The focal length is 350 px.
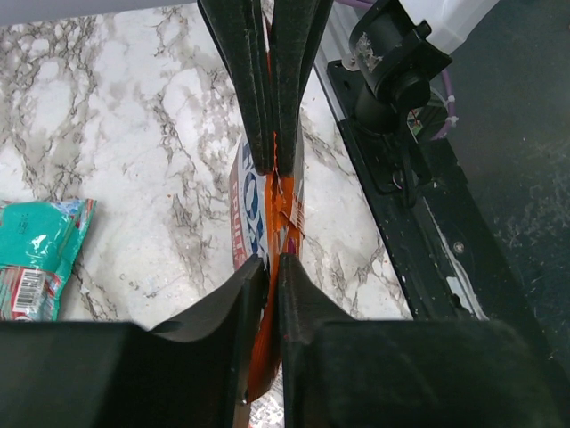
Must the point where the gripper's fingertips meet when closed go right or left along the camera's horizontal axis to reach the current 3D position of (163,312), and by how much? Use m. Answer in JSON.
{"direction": "left", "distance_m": 0.114}

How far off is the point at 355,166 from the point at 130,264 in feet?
0.89

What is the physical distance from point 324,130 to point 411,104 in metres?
0.12

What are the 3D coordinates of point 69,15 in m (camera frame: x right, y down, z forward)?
(-0.302, -0.280, 0.477)

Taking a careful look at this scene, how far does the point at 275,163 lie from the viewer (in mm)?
125

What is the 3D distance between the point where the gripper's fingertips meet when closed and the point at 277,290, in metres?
0.03

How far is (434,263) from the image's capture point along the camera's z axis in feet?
1.24

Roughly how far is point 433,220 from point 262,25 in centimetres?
34.9

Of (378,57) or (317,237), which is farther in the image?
(317,237)

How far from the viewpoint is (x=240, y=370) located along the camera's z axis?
8.6cm

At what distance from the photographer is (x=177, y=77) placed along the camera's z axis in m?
0.44

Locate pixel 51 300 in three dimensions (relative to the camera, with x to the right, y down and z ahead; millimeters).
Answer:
(-213, 73, 310)

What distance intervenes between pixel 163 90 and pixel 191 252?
215 mm

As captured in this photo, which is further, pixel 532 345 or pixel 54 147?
pixel 54 147

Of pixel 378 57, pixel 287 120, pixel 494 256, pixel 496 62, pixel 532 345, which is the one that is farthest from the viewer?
pixel 496 62

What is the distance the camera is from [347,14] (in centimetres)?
50.7

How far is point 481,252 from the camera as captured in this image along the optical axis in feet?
1.27

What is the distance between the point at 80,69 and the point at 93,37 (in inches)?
2.23

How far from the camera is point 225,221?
14.86 inches

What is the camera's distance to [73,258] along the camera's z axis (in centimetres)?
33.3

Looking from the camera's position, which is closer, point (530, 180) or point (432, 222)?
point (432, 222)

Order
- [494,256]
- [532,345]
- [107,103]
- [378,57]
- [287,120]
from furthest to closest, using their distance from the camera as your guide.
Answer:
[107,103]
[494,256]
[532,345]
[378,57]
[287,120]

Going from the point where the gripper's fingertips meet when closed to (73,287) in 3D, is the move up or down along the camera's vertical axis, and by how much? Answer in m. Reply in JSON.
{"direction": "down", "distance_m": 0.049}

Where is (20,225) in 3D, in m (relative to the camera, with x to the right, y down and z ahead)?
(-0.250, 0.006, 0.322)

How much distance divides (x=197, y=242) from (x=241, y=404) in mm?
289

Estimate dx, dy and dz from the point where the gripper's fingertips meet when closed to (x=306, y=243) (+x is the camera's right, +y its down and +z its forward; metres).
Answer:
(0.027, 0.008, 0.226)

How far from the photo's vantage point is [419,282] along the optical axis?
0.37 meters
